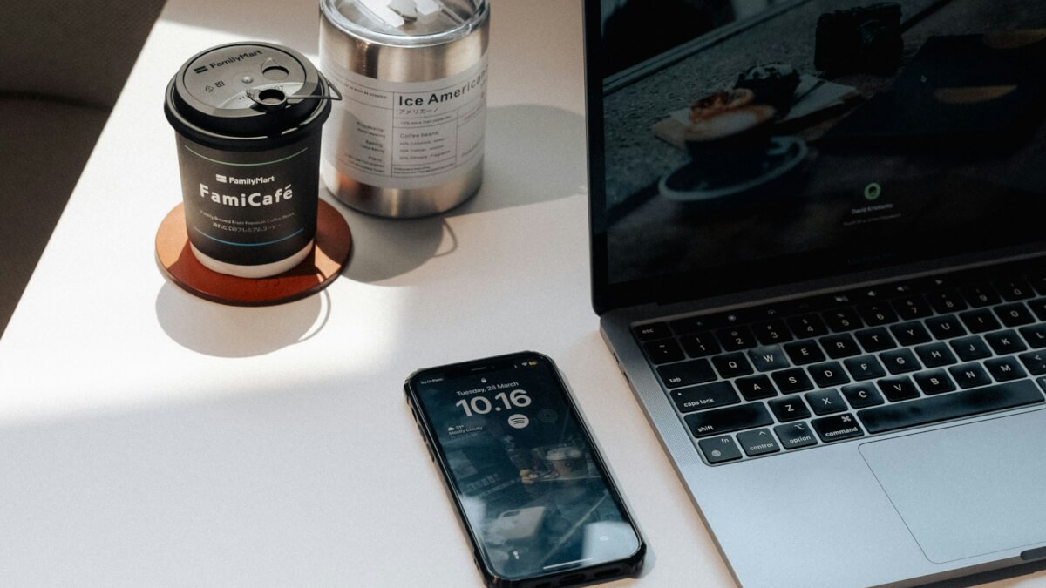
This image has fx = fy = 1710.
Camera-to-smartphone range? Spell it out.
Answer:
eighty centimetres
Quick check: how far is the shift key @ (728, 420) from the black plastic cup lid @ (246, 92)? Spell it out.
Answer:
twenty-eight centimetres
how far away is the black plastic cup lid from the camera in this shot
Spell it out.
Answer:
eighty-four centimetres
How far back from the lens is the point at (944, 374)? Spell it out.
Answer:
eighty-six centimetres
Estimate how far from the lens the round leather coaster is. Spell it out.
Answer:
eighty-nine centimetres
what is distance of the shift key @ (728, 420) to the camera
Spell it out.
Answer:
eighty-three centimetres
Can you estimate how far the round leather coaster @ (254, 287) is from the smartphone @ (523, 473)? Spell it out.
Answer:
nineteen centimetres
